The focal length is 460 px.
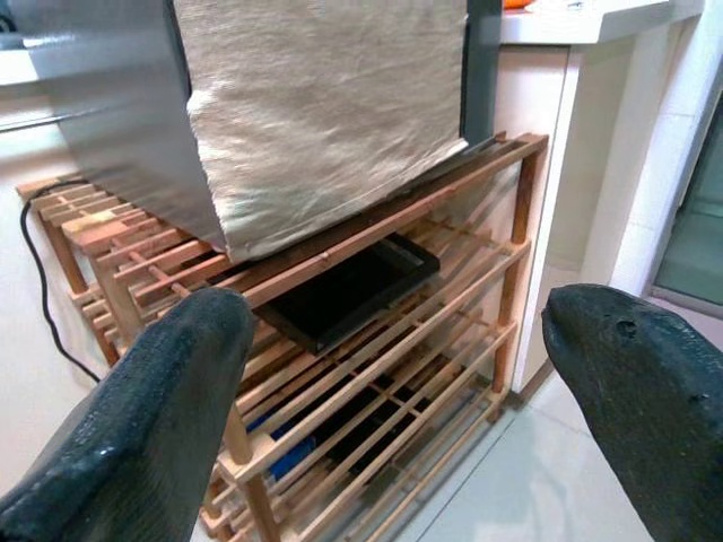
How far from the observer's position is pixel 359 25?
375 mm

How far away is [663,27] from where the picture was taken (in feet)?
2.716

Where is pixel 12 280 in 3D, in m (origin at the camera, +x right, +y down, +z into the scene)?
(-0.506, 0.023, 0.661)

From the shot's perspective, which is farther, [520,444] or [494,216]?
[520,444]

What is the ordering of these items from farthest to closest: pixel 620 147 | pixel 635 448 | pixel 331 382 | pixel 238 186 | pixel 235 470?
pixel 620 147
pixel 331 382
pixel 235 470
pixel 238 186
pixel 635 448

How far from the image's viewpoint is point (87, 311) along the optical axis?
0.691 meters

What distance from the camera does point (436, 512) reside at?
0.837 metres

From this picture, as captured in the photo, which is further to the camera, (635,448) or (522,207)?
(522,207)

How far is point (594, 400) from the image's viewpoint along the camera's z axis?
86 millimetres

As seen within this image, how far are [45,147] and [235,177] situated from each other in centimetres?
46.7

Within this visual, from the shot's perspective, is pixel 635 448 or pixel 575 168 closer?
pixel 635 448

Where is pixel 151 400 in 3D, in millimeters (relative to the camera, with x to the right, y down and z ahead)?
(-28, 18, 61)

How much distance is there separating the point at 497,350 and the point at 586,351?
0.842 m

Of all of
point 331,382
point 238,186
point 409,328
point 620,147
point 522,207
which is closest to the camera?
point 238,186

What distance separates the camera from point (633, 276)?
1.192 metres

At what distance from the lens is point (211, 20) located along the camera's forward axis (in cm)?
29.6

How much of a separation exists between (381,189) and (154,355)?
39.7cm

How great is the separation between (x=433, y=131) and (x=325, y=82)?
0.538ft

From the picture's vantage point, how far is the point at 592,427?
0.291ft

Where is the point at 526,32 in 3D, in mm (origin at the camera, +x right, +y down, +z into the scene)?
(234, -328, 640)

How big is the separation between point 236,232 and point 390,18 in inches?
9.01

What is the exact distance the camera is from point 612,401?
80 mm

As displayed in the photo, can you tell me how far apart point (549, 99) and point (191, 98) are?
0.548 meters
